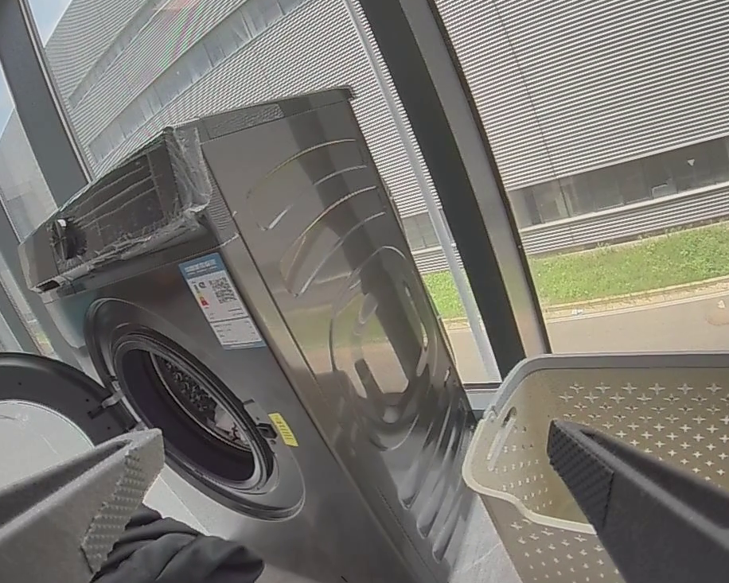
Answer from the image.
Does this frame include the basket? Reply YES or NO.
YES
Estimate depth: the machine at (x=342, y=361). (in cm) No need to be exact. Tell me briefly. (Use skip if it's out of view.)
About 49cm.
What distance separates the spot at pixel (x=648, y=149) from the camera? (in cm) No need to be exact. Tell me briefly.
About 58cm from the camera.
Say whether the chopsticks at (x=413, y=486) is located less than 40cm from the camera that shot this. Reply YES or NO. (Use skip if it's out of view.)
skip
